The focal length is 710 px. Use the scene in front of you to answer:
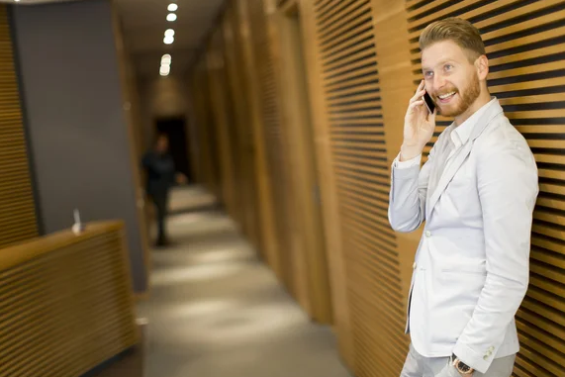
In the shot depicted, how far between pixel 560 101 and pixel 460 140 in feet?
0.97

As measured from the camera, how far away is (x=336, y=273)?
196 inches

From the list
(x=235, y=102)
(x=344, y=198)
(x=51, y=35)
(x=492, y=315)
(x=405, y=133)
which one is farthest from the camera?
(x=235, y=102)

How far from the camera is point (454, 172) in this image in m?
2.04

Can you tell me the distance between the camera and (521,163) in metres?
1.88

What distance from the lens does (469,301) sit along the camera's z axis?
81.1 inches

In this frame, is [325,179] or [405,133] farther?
[325,179]

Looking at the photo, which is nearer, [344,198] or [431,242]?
[431,242]

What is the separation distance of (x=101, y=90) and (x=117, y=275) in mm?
2386

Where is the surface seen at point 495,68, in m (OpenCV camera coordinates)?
(0.71, -0.40, 2.34)

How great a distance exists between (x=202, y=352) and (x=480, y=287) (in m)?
3.99

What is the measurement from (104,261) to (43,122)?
221cm

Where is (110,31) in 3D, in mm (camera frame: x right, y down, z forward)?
(-1799, -1643, 7355)

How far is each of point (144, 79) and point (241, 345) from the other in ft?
60.7

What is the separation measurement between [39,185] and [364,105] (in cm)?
447

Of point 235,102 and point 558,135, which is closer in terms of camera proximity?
point 558,135

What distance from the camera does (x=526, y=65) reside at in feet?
7.02

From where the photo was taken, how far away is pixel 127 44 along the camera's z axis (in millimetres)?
12552

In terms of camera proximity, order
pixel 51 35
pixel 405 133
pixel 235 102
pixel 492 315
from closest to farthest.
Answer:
pixel 492 315 < pixel 405 133 < pixel 51 35 < pixel 235 102

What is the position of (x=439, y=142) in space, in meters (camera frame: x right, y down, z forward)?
(0.51, -0.15, 2.30)

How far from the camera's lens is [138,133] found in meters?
12.9

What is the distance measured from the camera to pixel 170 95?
23.6 m

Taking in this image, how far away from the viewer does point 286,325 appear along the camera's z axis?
6.26 m
